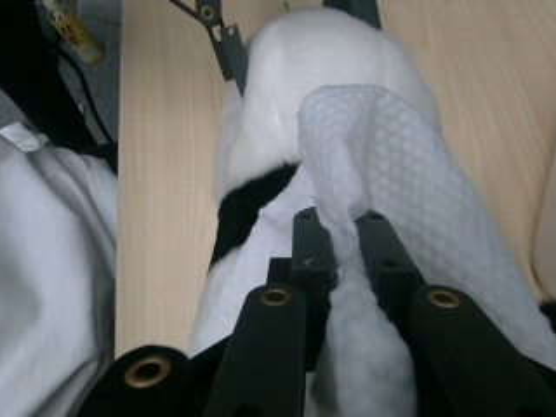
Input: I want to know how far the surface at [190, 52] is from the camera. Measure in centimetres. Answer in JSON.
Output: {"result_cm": 32.4}
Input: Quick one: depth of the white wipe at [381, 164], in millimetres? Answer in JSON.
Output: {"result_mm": 125}
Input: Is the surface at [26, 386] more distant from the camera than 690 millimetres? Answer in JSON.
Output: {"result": false}
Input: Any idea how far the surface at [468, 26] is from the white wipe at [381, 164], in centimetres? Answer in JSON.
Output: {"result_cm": 25.4}
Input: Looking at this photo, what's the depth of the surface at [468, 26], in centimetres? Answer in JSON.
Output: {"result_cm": 30.2}
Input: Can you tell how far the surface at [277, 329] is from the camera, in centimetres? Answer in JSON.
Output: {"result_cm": 6.1}
